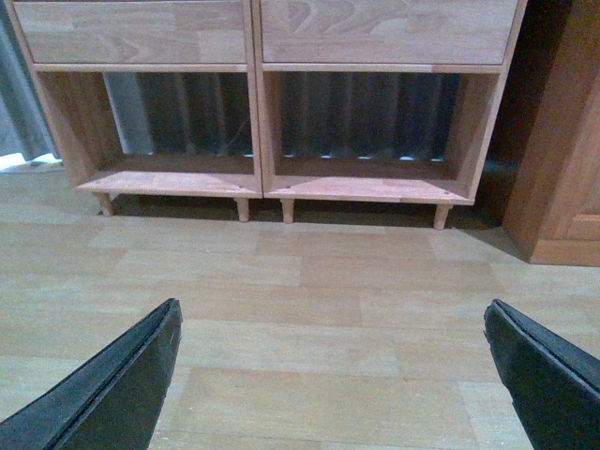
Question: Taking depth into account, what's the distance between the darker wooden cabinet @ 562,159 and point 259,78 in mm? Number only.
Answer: 731

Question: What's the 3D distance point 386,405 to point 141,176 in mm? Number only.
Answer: 994

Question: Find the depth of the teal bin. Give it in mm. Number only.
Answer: Teal bin not found

